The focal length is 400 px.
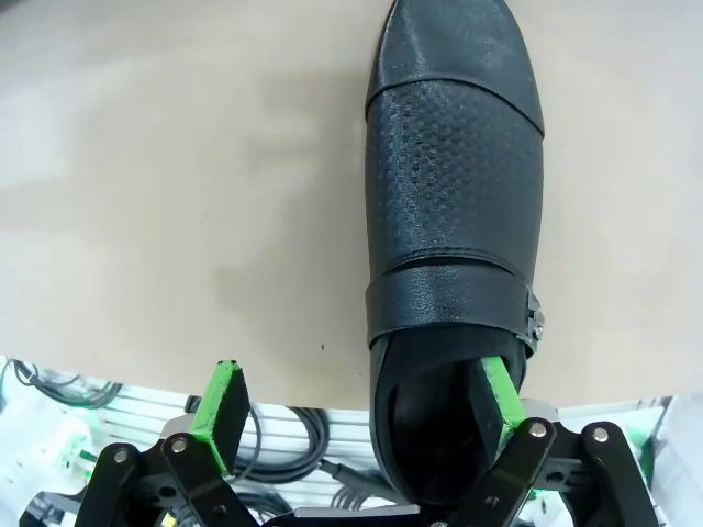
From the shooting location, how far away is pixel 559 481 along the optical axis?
8.6 centimetres

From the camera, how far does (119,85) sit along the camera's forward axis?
0.184 meters

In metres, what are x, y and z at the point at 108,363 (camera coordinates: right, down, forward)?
(-0.187, 0.069, 0.260)

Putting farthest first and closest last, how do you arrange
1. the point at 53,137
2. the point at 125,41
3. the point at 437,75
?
the point at 53,137 > the point at 125,41 > the point at 437,75

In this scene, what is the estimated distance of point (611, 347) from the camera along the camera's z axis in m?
0.240

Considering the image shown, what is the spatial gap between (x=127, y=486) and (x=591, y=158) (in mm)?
253

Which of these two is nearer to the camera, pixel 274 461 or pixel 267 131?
pixel 267 131

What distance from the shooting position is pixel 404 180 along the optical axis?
15.2 centimetres

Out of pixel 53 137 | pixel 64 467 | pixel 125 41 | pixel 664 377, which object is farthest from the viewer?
pixel 64 467

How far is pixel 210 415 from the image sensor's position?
0.338 ft

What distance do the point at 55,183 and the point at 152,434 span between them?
0.404m

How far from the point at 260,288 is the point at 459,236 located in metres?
0.129

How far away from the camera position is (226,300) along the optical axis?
0.769ft

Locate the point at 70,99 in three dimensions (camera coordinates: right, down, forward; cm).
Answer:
(-17.4, -10.8, 18.6)

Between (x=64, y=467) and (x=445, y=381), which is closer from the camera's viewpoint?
(x=445, y=381)

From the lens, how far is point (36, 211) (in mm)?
215

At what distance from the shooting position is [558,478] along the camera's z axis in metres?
0.086

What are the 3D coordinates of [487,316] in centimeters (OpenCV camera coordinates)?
(4.8, 1.5, 13.5)

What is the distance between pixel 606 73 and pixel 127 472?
27.4 centimetres

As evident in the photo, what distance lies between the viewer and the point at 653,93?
0.173 m

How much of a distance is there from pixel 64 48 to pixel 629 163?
35.5cm

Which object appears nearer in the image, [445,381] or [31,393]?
[445,381]

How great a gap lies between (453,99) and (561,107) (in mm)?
81
